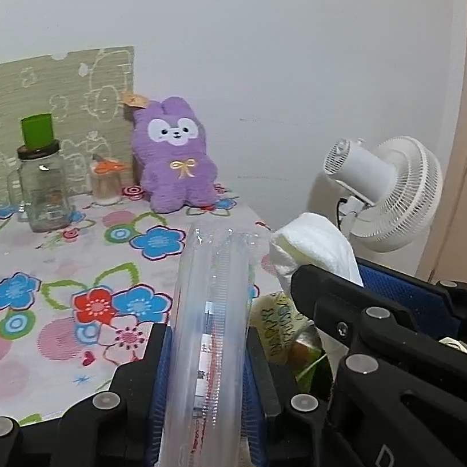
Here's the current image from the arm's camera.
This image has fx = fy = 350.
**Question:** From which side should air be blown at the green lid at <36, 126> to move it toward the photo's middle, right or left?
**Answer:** Left

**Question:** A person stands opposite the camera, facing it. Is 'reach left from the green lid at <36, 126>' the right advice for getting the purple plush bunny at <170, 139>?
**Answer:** Yes

